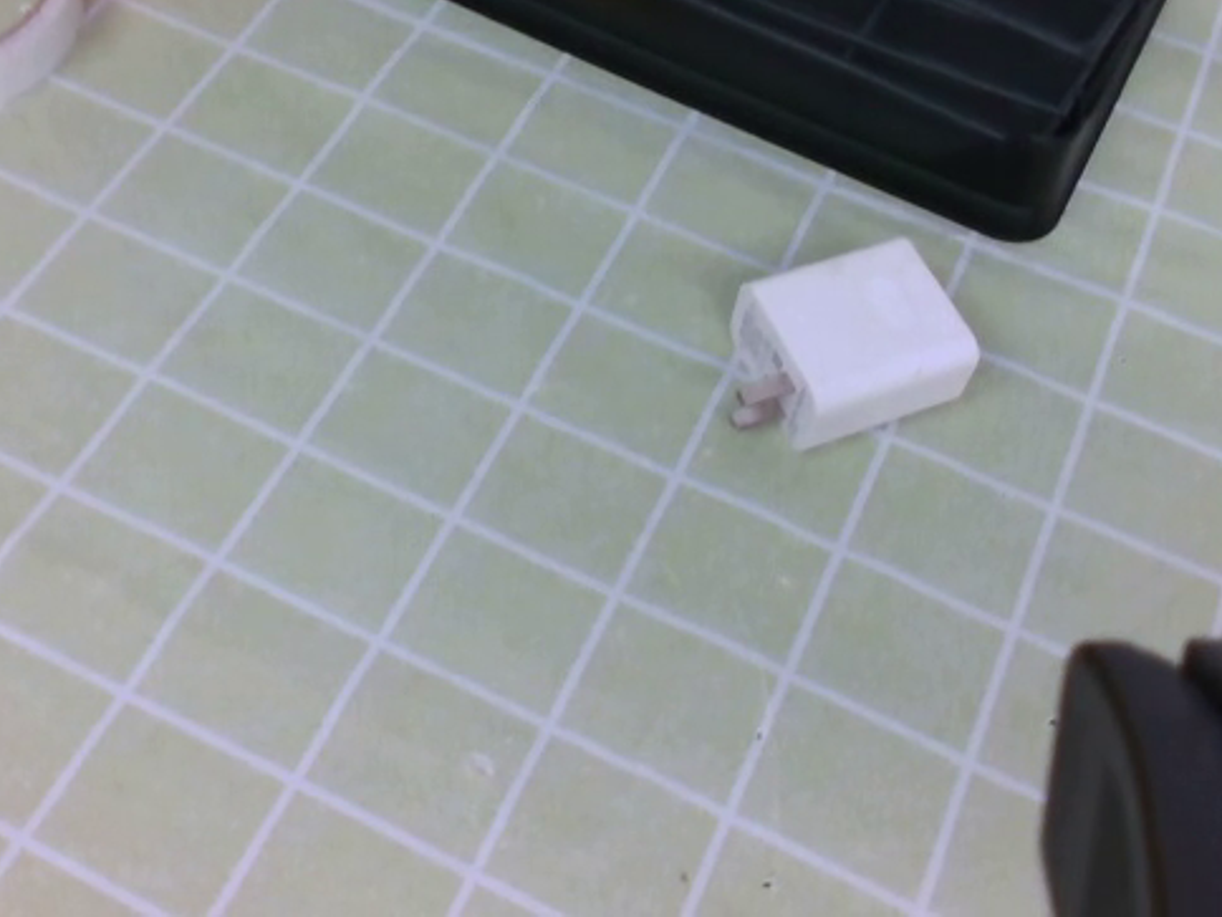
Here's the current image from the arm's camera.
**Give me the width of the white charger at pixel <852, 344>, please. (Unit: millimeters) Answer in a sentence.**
A grasp on the white charger at pixel <852, 344> requires a jaw opening of about 66 mm.

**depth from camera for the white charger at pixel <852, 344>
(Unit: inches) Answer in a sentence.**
The white charger at pixel <852, 344> sits 17.1 in from the camera.

